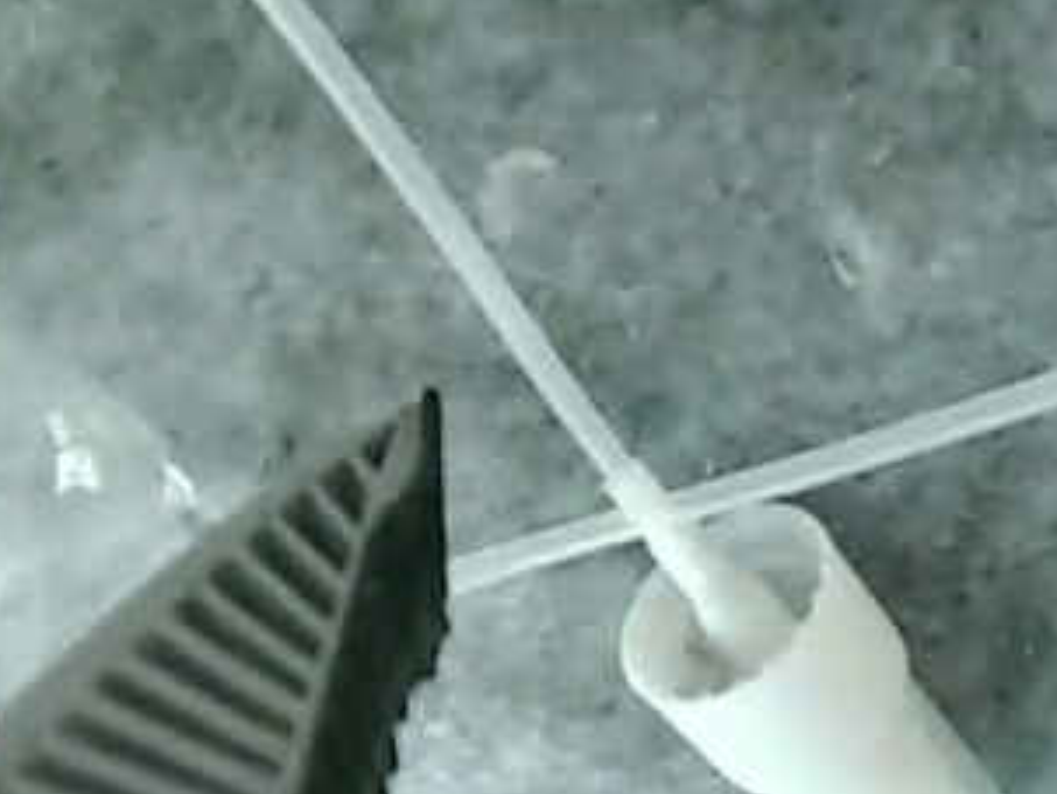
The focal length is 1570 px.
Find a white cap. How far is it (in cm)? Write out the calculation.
Location: (827, 732)
Edge pixels: (751, 791), (902, 640)
Span in pixels = √((902 - 751)² + (791 - 640)²) = 214 px
True span ≈ 2.1 cm
Depth = focal length × true span / span in pixels = 1570 × 2.1 / 214 = 15.4 cm
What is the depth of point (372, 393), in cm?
16.3
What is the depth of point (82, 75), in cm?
15.0
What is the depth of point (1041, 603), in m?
0.170
